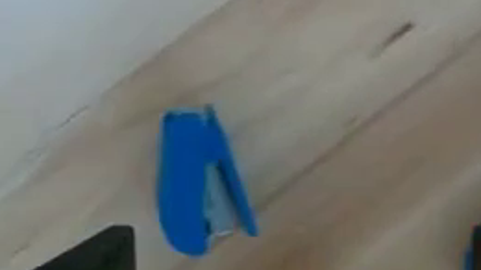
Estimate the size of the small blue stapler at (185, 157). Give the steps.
True size: about 3.7 cm
Edges: (169, 111), (214, 238)
Size in pixels = sqrt((214 - 169)^2 + (238 - 111)^2) = 135 px
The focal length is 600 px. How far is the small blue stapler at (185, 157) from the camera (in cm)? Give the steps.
Depth = focal length * true size / size in pixels = 600 * 3.7 / 135 = 16.4 cm
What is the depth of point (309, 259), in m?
0.187
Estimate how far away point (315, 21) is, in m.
0.176
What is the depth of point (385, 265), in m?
0.193
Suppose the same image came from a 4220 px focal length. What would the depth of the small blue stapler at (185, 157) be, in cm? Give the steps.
Depth = focal length * true size / size in pixels = 4220 * 3.7 / 135 = 115.7 cm
